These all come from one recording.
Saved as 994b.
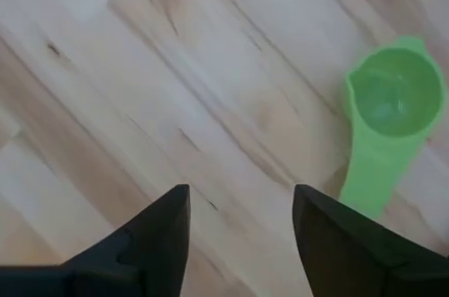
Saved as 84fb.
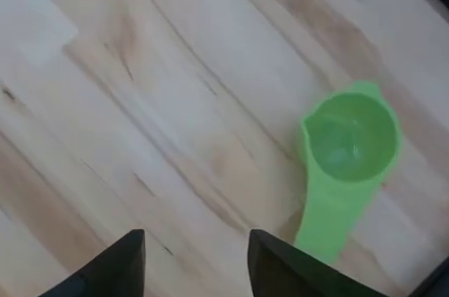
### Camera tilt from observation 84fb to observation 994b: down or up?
down

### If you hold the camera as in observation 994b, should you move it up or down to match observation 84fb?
up

